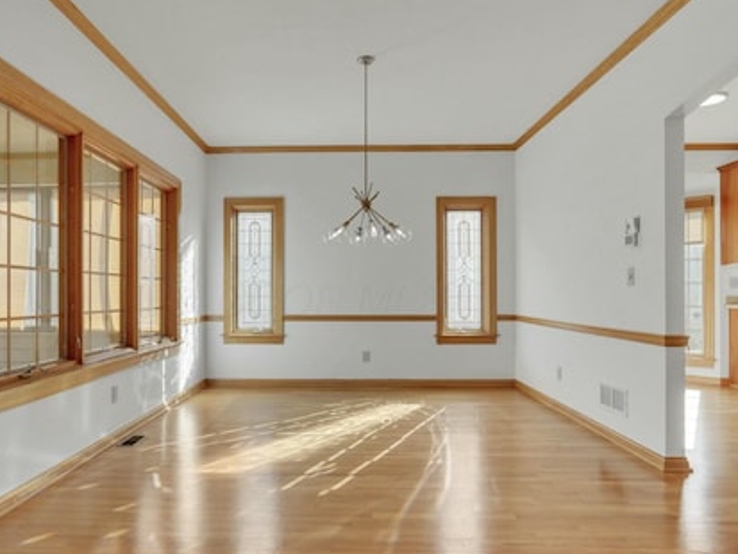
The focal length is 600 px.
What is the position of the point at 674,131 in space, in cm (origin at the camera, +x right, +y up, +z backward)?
(189, 90, -388)

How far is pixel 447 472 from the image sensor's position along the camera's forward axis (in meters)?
3.70

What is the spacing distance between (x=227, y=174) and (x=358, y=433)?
148 inches

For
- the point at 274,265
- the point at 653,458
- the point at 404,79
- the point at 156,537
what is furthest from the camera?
the point at 274,265

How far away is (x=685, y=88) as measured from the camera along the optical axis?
143 inches

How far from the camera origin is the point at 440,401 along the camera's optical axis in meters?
6.23

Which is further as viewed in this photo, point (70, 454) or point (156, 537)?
point (70, 454)

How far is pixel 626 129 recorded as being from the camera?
4.40 meters

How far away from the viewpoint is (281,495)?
3.21 metres

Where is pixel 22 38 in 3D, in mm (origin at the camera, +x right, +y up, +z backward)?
(-1839, 1262, -3092)

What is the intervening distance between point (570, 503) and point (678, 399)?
1.15 metres

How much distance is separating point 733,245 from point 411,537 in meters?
6.32

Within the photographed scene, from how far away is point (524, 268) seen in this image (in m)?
6.86

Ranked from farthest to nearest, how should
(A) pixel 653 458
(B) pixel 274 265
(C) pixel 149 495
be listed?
(B) pixel 274 265 > (A) pixel 653 458 > (C) pixel 149 495

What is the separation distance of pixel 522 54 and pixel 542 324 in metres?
2.81

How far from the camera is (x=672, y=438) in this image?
383 cm

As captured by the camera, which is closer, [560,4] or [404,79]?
[560,4]

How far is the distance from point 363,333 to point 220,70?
3.49m

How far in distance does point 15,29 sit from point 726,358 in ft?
26.0

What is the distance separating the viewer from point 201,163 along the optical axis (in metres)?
6.84

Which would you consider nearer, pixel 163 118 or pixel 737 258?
pixel 163 118

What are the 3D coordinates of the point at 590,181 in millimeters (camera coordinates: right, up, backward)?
(1803, 777, -5050)

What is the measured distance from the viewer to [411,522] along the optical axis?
287 cm
